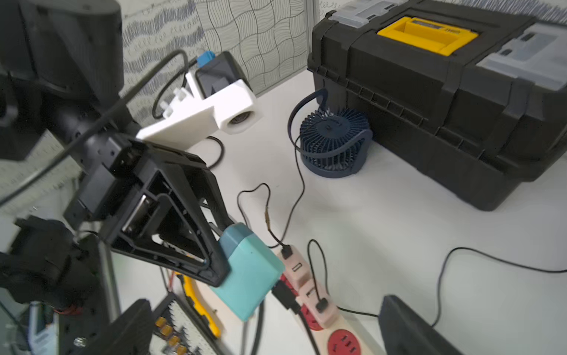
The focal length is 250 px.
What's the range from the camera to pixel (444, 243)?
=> ~39.1 cm.
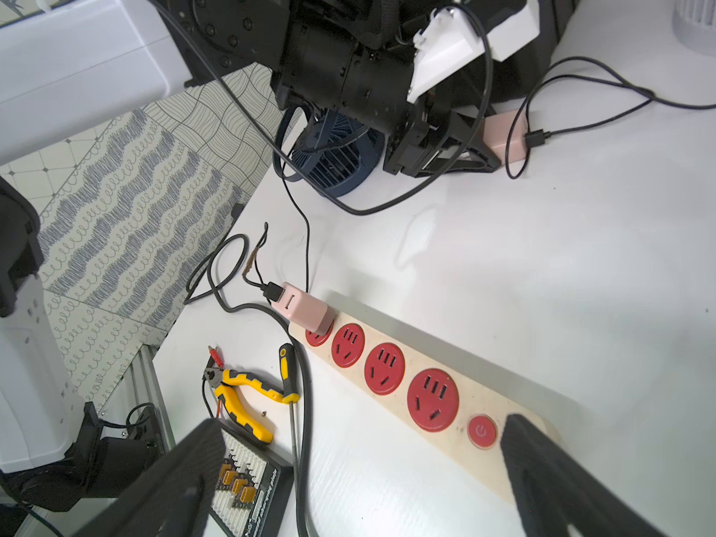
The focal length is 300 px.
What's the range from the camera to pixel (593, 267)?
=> ~20.7 cm.
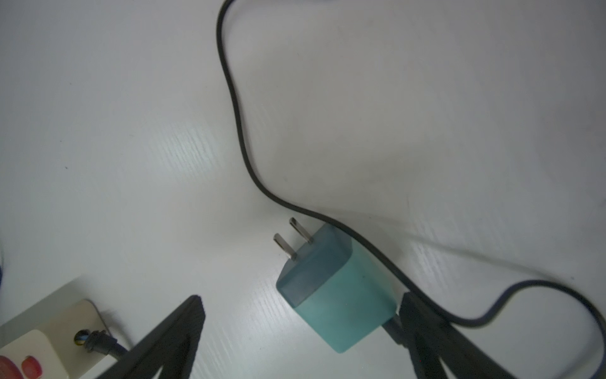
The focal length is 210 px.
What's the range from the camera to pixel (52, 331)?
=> ~15.0 cm.
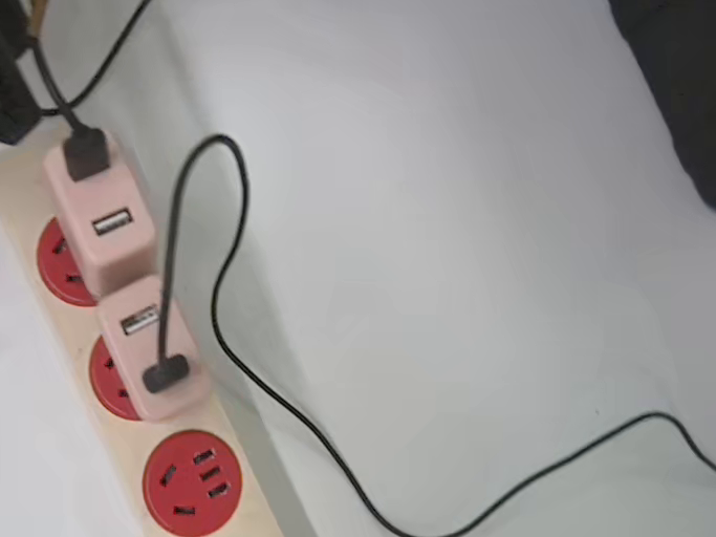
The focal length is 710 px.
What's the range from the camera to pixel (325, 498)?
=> ~29.6 cm.
